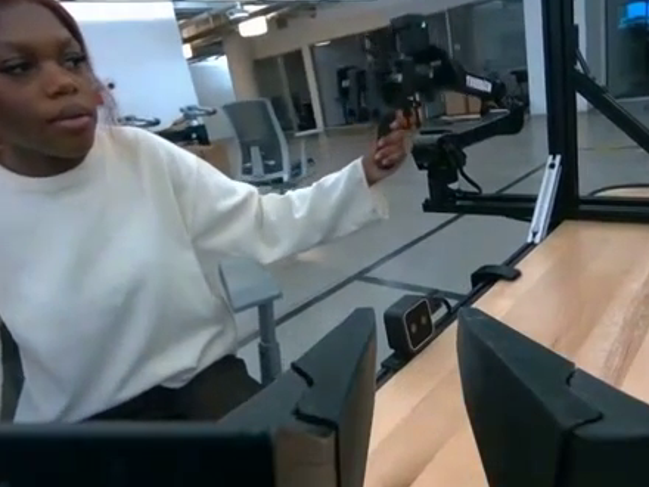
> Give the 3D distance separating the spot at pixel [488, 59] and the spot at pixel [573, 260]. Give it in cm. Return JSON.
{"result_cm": 492.0}
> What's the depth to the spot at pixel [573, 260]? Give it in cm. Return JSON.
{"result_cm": 59.4}
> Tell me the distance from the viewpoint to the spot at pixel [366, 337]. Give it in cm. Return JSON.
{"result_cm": 8.7}
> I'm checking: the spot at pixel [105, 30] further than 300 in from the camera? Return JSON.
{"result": false}
